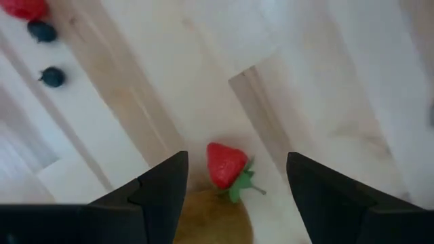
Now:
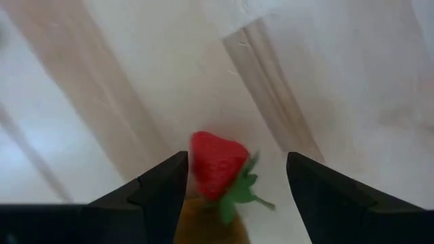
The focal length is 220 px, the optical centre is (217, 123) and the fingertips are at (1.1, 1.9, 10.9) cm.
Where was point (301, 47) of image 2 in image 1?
[282, 84]
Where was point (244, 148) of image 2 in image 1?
[245, 154]
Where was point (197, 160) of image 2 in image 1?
[214, 161]
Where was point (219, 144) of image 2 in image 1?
[228, 150]
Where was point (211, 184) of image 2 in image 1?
[222, 178]
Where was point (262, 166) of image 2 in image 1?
[257, 165]
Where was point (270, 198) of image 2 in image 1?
[263, 187]
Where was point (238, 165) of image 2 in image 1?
[242, 164]
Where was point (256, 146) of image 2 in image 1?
[252, 151]
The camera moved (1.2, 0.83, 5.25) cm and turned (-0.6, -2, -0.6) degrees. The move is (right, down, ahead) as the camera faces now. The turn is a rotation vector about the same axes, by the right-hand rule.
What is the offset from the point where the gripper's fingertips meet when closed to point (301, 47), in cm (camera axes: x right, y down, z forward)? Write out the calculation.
In image 1: (282, 84)
Lens distortion: small
Corrected for the turn = (282, 84) rotated by (0.6, 2, 0.6) degrees = (291, 82)
Parallax in y = 82 - 47 = 35 px
Pixels from centre = 82 - 123 = -41 px
Depth = (focal length * move down - pixels from centre * move ahead) / parallax = (220 * 0.83 - (-41) * 5.25) / 35 = (182.6 - (-215.25)) / 35 = 397.85 / 35 = 11.4 cm
Right of the camera = (x - centre x) * depth / focal length = (301 - 217) * 11.4 / 220 = 4.4 cm
Down from the camera = (y - centre y) * depth / focal length = (47 - 123) * 11.4 / 220 = -3.9 cm
Offset = (right, down, depth) - fingertips = (4.4, -3.9, 11.4) - (1.1, 1.9, 10.9) = (3.3, -5.8, 0.5) cm
Between the fingers? no
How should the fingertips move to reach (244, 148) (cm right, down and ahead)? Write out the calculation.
In image 1: (245, 154)
Lens distortion: small
Corrected for the turn = (245, 154) rotated by (0.6, 2, 0.6) degrees = (252, 152)
Parallax in x = 252 - 244 = 8 px, too small to triangulate
Depth ≈ 11.5 cm
Right of the camera = (x - centre x) * depth / focal length = (244 - 217) * 11.5 / 220 = 1.4 cm
Down from the camera = (y - centre y) * depth / focal length = (148 - 123) * 11.5 / 220 = 1.3 cm
Offset = (right, down, depth) - fingertips = (1.4, 1.3, 11.5) - (1.1, 1.9, 10.9) = (0.3, -0.6, 0.6) cm
Between the fingers? maybe
